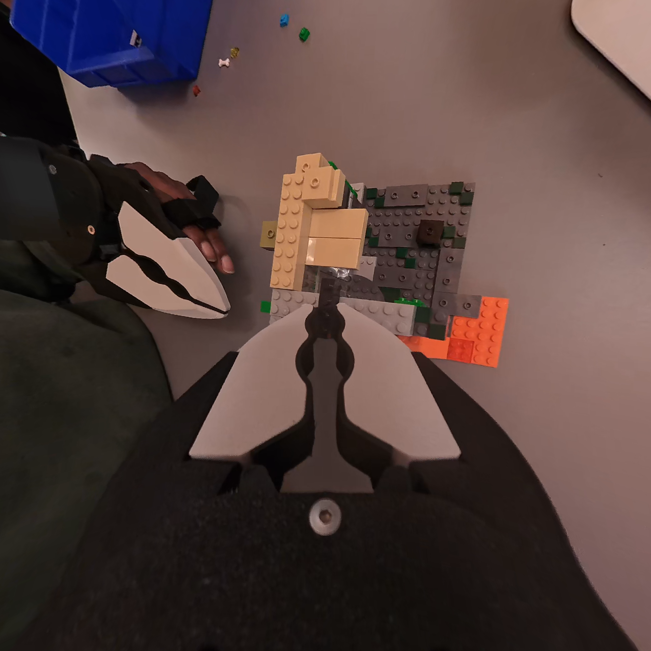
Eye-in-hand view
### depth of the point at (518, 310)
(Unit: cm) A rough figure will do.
19 cm.

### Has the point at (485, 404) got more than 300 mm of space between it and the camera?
No

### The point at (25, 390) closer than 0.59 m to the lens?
Yes

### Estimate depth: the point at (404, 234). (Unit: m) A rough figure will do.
The depth is 0.22 m.

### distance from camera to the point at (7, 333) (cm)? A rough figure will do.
Roughly 26 cm from the viewpoint.

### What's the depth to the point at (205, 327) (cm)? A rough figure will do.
The camera is 32 cm from the point at (205, 327).

